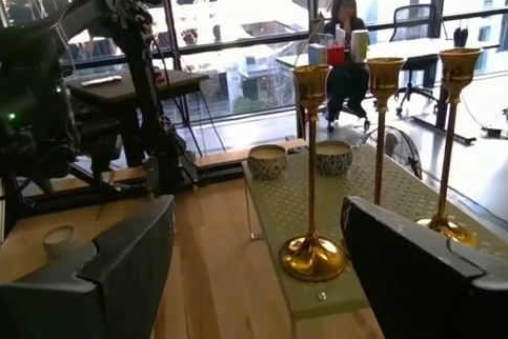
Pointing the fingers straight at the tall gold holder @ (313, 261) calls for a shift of sixty-seven millimetres to the right and one hundred fifty-nine millimetres down.
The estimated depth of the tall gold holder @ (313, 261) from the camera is three hundred twenty-six millimetres.
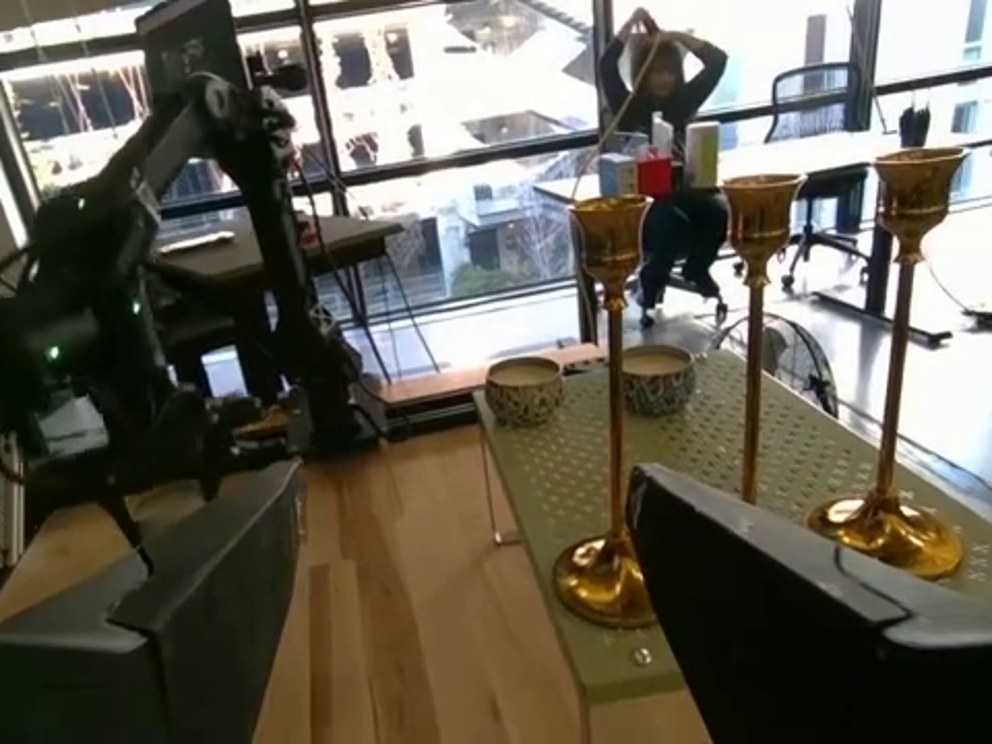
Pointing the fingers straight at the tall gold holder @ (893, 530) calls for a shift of two hundred twenty-three millimetres to the right and one hundred thirty millimetres down.
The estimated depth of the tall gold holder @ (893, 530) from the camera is three hundred twenty-four millimetres.
